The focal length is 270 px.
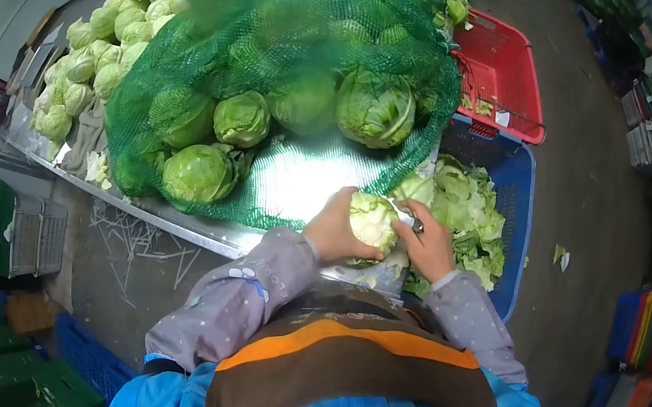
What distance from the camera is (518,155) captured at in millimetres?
746

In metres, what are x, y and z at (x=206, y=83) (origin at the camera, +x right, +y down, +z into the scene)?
(-0.205, -0.211, 0.400)

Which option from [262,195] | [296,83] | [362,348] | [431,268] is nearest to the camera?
[362,348]

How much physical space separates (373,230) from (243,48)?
0.336 m

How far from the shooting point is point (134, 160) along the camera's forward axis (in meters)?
0.398

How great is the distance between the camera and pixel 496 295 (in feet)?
2.280

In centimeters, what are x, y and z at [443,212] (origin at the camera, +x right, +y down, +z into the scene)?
(36.7, 2.6, 78.5)

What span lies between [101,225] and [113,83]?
1360mm

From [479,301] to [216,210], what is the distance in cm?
41.5

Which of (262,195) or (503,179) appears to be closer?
(262,195)

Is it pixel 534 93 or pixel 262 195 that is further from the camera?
pixel 534 93

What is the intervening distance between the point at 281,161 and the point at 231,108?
0.146 metres

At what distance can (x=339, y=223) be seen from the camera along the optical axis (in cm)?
36.5

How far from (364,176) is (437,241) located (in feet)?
0.645

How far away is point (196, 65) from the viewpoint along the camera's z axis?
1.168 ft

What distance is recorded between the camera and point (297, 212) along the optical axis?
47.0 cm

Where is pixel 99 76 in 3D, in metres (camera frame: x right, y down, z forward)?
(-0.611, -0.356, 0.467)

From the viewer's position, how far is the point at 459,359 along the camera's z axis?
0.674ft

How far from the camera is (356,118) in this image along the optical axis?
0.406 metres

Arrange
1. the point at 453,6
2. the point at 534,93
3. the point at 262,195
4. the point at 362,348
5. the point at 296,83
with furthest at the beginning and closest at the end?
1. the point at 534,93
2. the point at 453,6
3. the point at 262,195
4. the point at 296,83
5. the point at 362,348

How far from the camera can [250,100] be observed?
0.428 meters

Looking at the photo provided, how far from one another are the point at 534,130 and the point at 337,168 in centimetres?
81.3

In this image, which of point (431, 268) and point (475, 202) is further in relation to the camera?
point (475, 202)
